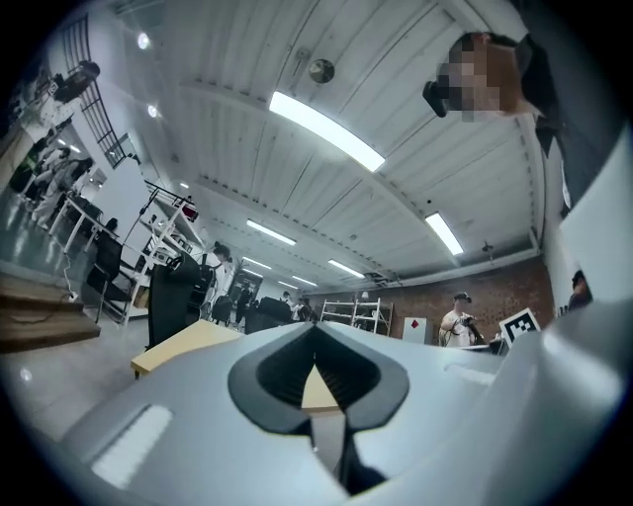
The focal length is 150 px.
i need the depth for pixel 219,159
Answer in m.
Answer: about 1.513 m
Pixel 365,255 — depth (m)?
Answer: about 2.766 m
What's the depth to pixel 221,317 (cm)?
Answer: about 164.2 cm
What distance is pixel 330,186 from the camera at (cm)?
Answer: about 158.4 cm
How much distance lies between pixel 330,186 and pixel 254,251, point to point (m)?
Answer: about 2.796 m
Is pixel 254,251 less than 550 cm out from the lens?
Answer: yes
